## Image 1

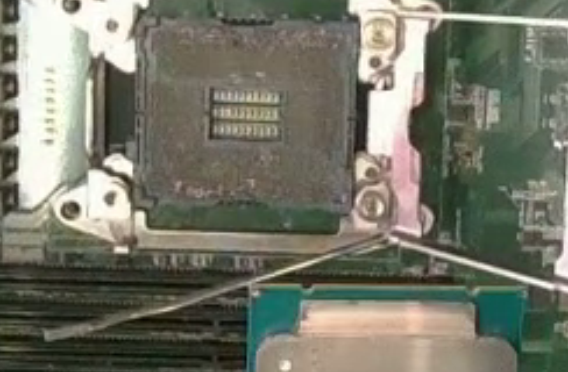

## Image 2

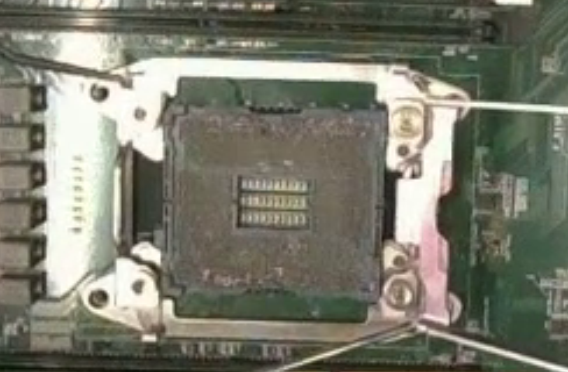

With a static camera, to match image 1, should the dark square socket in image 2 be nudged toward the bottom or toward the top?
toward the top
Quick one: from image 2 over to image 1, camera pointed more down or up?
down
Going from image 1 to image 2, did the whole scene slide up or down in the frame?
down
